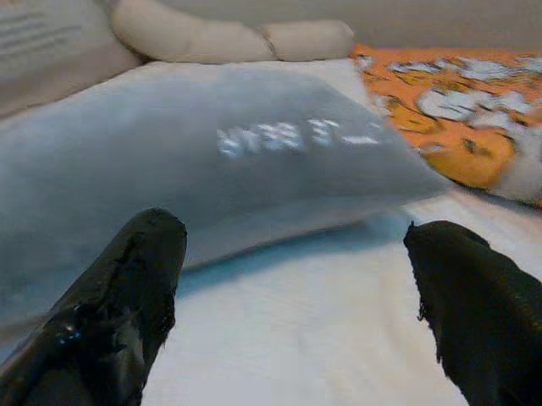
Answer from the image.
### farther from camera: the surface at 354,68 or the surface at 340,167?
surface at 354,68

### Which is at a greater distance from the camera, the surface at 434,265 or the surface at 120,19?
surface at 120,19

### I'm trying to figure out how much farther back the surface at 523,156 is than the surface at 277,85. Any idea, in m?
0.056

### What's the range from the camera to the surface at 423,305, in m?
0.094

